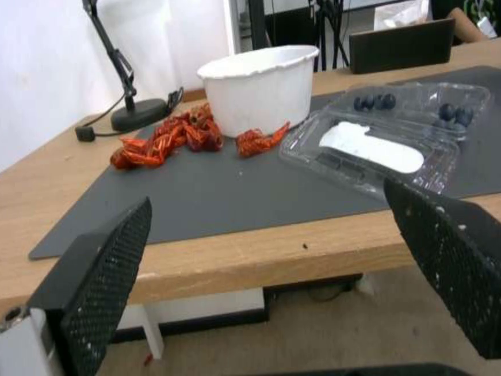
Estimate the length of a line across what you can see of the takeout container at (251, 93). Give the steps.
Real size ≈ 18.0 cm
Edges: (209, 103), (311, 81)
Apparent size = √((311 - 209)² + (103 - 81)²) = 104 px
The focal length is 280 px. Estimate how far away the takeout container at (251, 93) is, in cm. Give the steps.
Distance from the camera = focal length × real size / apparent size = 280 × 18.0 / 104 = 48.5 cm
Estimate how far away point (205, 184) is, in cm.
38.3
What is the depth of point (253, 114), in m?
0.461
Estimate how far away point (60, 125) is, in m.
0.896
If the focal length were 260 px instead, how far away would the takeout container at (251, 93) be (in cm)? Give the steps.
Distance from the camera = focal length × real size / apparent size = 260 × 18.0 / 104 = 45.0 cm
